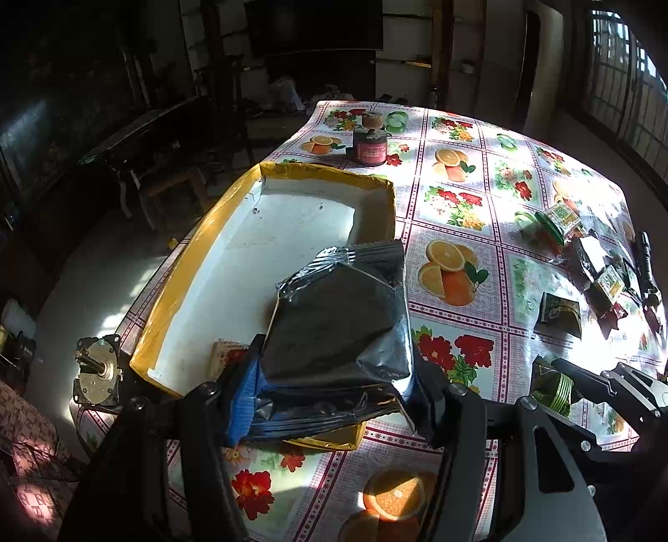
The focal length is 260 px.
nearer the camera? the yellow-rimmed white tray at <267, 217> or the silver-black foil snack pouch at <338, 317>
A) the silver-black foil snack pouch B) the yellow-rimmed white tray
A
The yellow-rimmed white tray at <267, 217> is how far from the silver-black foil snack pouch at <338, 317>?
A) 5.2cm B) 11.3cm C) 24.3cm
C
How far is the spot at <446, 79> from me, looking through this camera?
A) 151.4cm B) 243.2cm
A
